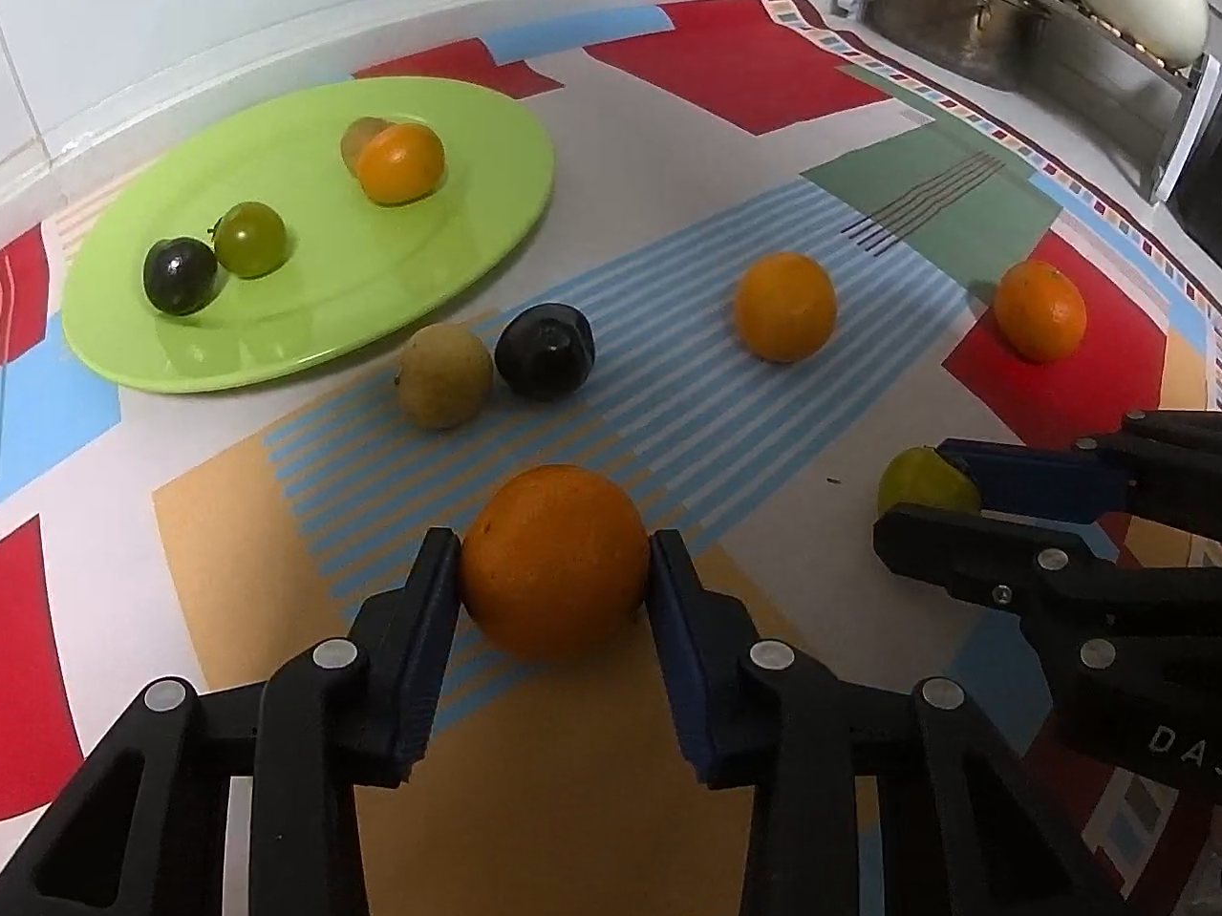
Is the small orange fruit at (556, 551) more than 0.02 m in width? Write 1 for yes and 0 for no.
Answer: 1
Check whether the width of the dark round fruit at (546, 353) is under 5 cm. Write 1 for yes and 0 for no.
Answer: 1
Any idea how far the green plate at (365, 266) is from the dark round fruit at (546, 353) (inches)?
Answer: 3.4 in
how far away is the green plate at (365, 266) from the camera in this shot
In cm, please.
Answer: 19.7 cm
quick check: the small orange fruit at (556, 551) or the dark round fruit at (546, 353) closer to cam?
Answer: the small orange fruit
